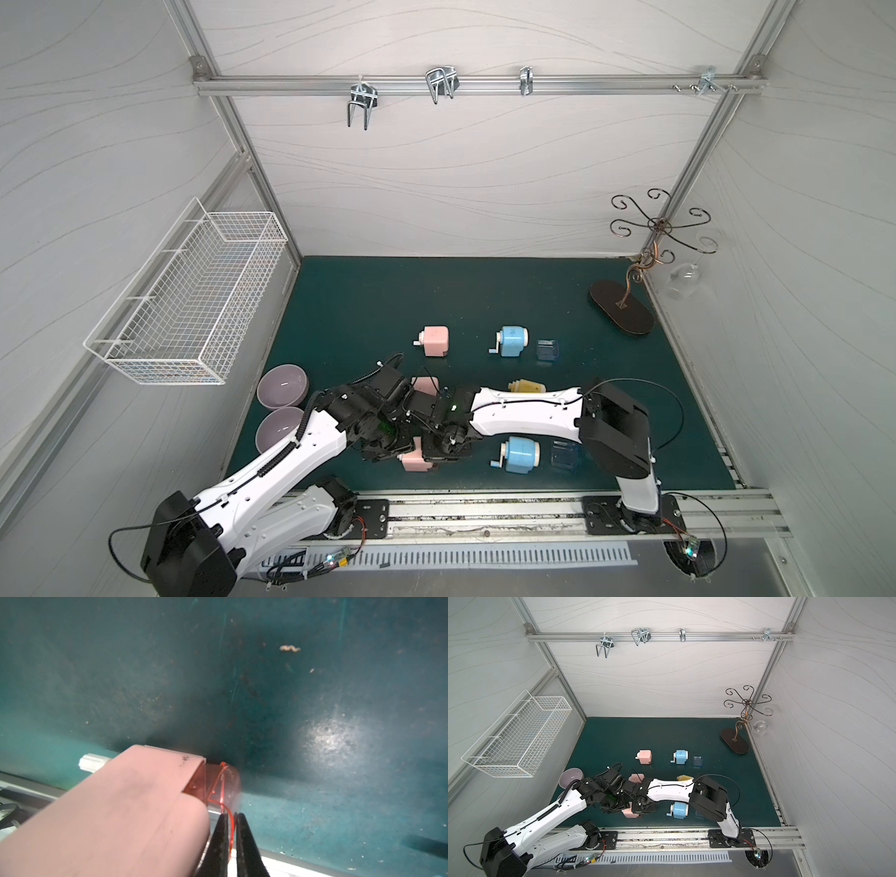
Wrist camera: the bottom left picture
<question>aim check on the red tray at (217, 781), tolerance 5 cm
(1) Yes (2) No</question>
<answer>(1)</answer>
